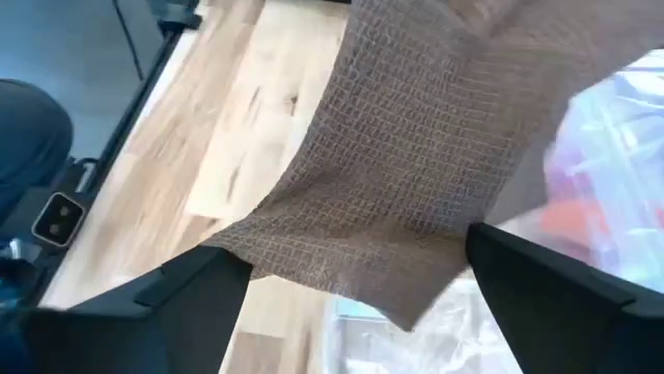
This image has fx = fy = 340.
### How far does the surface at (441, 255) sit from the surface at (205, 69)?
approx. 43.8 cm

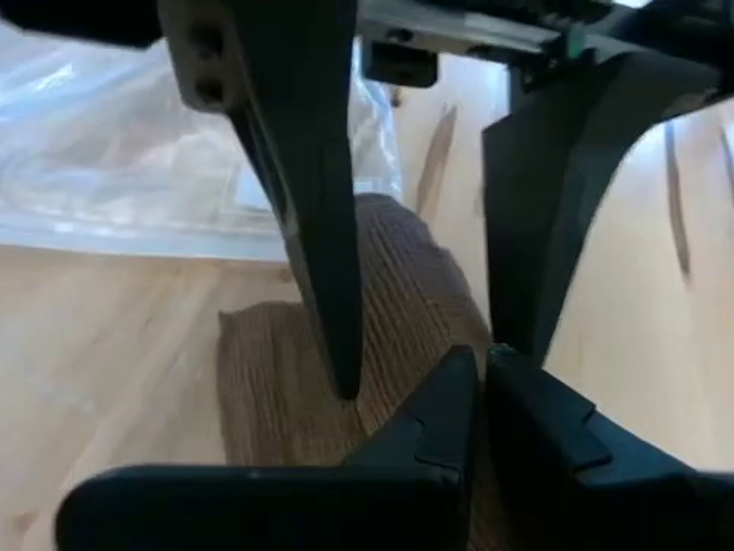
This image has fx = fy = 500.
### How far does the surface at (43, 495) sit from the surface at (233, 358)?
approx. 5.6 cm

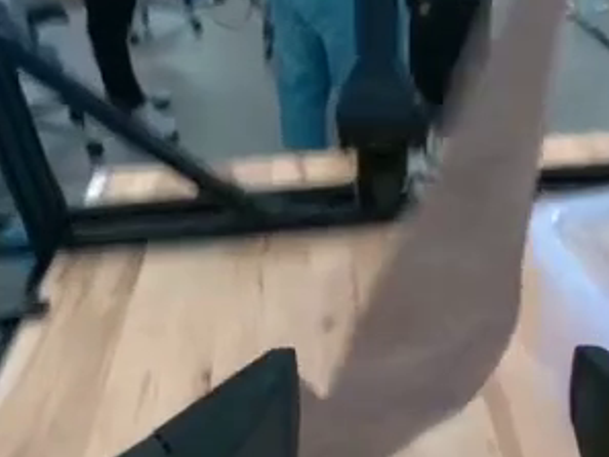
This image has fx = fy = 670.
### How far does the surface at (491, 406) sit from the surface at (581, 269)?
approx. 15.5 cm

